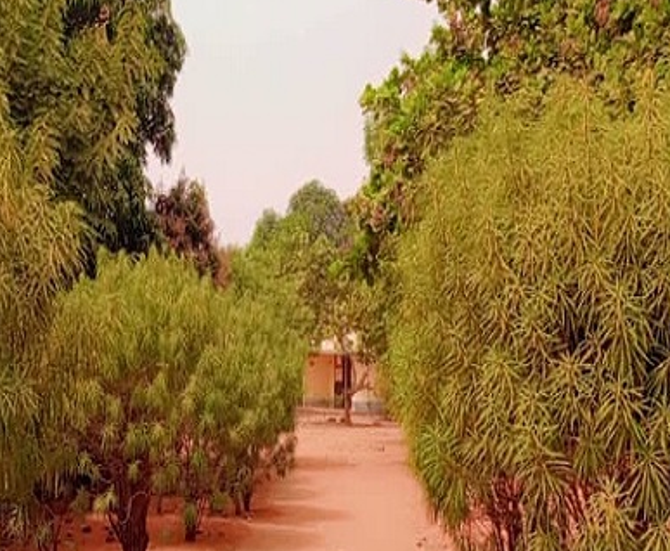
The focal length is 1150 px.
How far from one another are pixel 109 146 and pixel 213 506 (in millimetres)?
5503

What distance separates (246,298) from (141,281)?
5835 millimetres

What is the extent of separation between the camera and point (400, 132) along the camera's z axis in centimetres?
1161

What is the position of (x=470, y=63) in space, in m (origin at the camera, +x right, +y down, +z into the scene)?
(1.36, -2.14, 12.00)

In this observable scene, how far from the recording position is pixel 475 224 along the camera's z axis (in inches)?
264

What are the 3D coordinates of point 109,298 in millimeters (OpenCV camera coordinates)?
(-2187, 227, 11121)

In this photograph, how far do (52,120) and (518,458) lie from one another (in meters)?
7.00

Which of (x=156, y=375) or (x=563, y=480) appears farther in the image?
(x=156, y=375)

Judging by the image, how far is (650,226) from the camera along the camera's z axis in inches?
225

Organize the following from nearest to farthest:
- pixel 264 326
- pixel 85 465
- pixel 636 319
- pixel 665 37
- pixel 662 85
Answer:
pixel 636 319 < pixel 662 85 < pixel 665 37 < pixel 85 465 < pixel 264 326

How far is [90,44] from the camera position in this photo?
11803 mm

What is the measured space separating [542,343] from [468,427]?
813 millimetres

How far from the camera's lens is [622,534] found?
17.9 ft

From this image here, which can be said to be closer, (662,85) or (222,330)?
(662,85)

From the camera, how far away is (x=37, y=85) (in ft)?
36.7

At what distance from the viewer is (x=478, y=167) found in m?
7.16

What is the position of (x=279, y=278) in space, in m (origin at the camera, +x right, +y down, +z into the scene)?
(-1.72, 0.09, 35.72)

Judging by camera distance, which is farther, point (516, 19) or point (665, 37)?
point (516, 19)

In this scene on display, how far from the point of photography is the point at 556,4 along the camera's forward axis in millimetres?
11019

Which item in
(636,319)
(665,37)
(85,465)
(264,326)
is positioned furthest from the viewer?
(264,326)

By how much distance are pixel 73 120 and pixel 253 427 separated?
3954 millimetres

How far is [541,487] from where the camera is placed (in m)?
5.71

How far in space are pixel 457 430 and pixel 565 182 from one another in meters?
1.54
